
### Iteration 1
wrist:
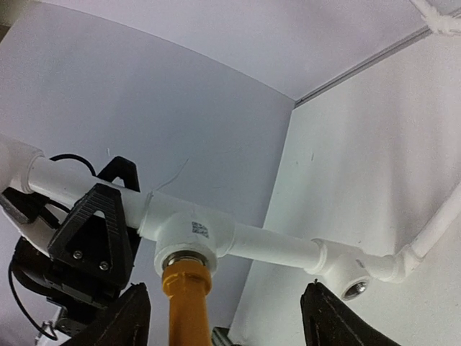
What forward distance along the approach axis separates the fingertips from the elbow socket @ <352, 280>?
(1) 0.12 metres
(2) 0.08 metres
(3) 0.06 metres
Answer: 3
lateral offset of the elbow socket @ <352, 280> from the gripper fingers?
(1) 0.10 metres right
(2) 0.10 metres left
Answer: 1
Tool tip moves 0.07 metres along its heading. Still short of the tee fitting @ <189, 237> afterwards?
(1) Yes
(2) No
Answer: 2

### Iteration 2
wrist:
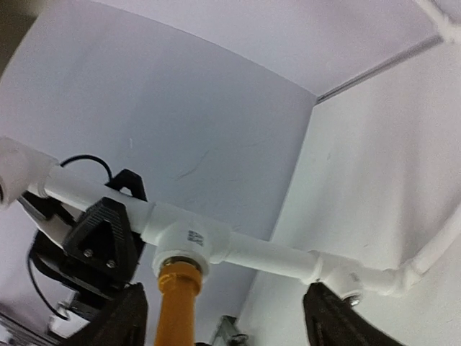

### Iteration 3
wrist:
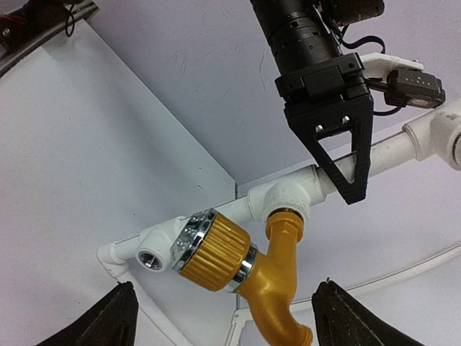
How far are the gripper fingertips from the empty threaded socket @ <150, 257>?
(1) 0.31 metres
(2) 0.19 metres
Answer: 2
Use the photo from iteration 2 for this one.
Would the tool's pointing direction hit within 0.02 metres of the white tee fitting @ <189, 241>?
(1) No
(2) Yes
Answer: 1
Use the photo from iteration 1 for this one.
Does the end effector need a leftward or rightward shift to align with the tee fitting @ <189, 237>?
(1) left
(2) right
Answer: 1
